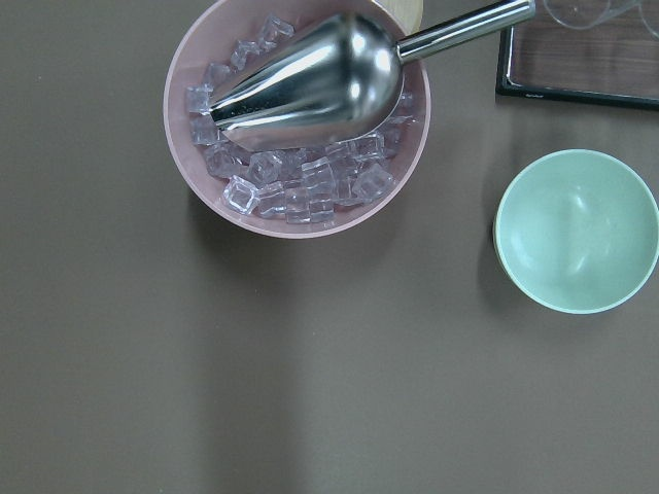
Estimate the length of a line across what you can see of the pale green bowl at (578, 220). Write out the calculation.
True size: about 13.5 cm
Edge pixels: (576, 149), (576, 313)
Size in pixels = 313 - 149 = 164 px
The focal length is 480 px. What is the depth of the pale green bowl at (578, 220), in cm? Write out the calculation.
Distance = focal length * true size / size in pixels = 480 * 13.5 / 164 = 39.5 cm
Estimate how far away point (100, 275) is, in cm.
44.5
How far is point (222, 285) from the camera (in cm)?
44.4
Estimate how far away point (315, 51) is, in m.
0.338
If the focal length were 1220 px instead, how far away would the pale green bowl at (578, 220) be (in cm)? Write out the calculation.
Distance = focal length * true size / size in pixels = 1220 * 13.5 / 164 = 100.4 cm
